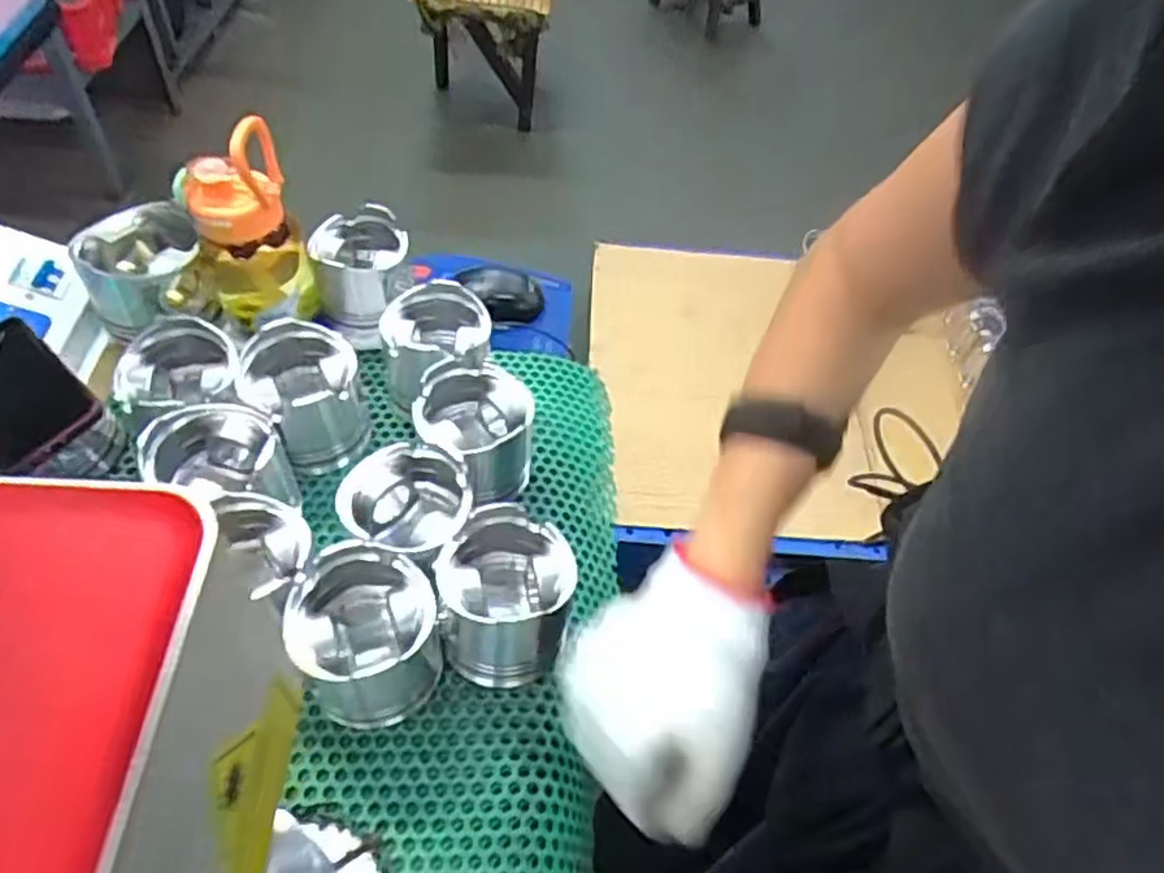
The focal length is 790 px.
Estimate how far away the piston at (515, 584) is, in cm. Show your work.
Edges: (504, 502), (504, 689)
True span ≈ 13.1 cm
Span in pixels = 689 - 502 = 187 px
Depth = focal length * true span / span in pixels = 790 * 13.1 / 187 = 55.3 cm
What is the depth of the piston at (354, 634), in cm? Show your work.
Edges: (359, 539), (359, 729)
True span ≈ 12.6 cm
Span in pixels = 729 - 539 = 190 px
Depth = focal length * true span / span in pixels = 790 * 12.6 / 190 = 52.4 cm
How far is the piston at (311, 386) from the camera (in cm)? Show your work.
Edges: (303, 320), (303, 473)
True span ≈ 12.7 cm
Span in pixels = 473 - 320 = 153 px
Depth = focal length * true span / span in pixels = 790 * 12.7 / 153 = 65.6 cm
